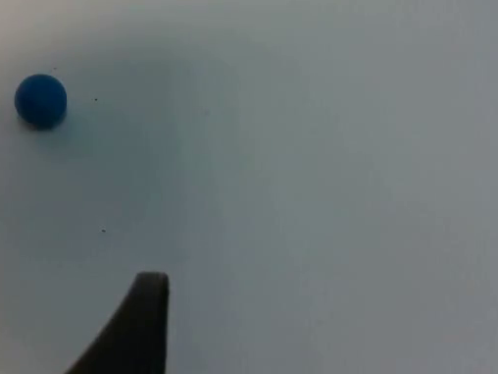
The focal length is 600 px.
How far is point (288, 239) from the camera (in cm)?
43.6
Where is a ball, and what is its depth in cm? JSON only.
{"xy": [40, 99], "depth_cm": 48.5}
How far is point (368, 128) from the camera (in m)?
0.502
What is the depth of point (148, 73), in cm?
55.5
